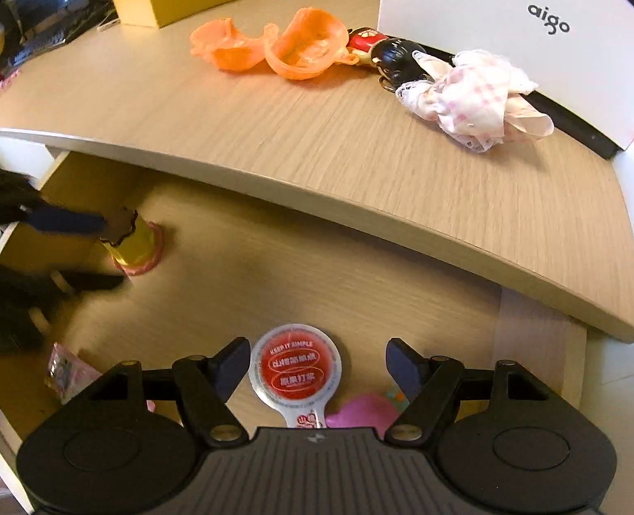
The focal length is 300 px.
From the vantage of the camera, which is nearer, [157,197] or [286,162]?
[286,162]

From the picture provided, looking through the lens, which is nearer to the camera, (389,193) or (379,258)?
(389,193)

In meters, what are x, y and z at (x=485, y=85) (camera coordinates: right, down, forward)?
(0.082, -0.086, 0.115)

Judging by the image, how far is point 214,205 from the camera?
10.71 inches

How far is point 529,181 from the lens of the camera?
0.130 meters

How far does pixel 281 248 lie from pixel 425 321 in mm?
131

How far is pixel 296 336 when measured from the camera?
0.209 meters

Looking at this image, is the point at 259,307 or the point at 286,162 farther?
the point at 259,307

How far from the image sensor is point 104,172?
241mm

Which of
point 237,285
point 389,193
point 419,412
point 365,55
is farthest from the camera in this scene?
point 237,285

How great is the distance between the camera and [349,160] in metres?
0.132

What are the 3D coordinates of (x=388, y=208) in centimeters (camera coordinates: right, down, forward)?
(2.9, -2.0, 12.0)

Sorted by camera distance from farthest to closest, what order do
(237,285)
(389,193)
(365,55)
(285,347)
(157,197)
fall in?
(157,197), (237,285), (285,347), (365,55), (389,193)

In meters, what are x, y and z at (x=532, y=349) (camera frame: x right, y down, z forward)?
(0.141, 0.059, 0.154)

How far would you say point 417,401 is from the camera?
6.5cm

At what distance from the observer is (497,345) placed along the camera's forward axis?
0.684 ft

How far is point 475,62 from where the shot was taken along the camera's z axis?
12.1 cm

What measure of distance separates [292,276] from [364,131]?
133mm

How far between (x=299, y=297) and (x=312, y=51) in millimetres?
179

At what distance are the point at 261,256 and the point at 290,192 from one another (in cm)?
12.7

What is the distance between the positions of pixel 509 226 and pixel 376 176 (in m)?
0.065

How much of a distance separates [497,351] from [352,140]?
194 mm

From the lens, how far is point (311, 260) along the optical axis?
0.247 meters
